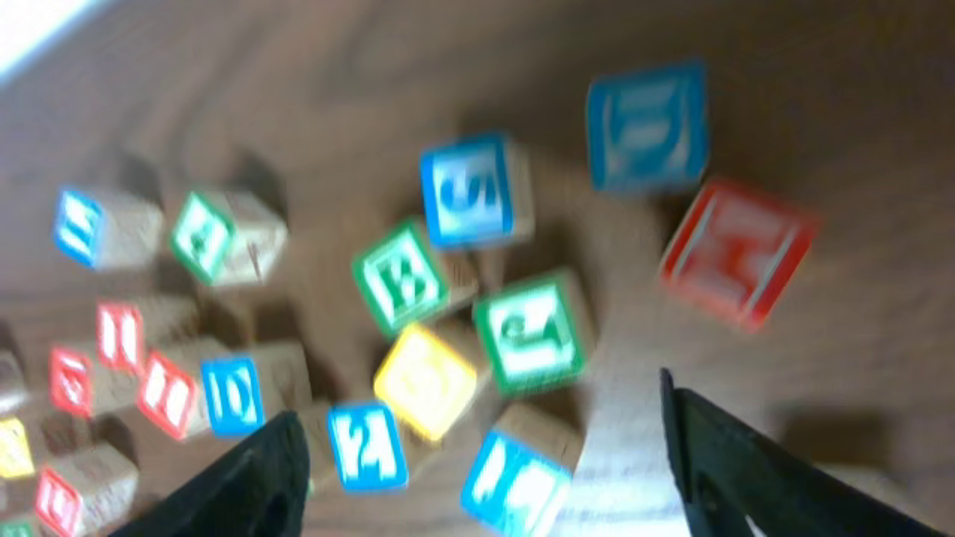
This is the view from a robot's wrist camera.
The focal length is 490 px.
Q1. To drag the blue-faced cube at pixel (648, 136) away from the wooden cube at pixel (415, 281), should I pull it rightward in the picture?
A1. Yes.

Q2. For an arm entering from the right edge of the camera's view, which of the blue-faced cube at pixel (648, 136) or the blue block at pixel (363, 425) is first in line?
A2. The blue-faced cube.

